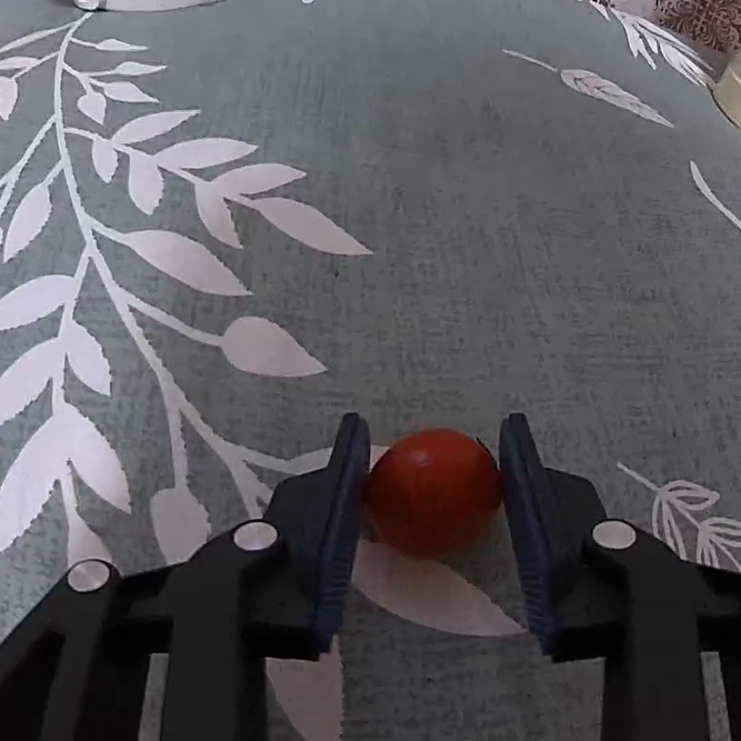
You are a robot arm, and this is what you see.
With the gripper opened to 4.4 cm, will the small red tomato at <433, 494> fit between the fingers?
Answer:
yep
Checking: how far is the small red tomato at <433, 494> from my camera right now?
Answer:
10.7 cm from the camera.
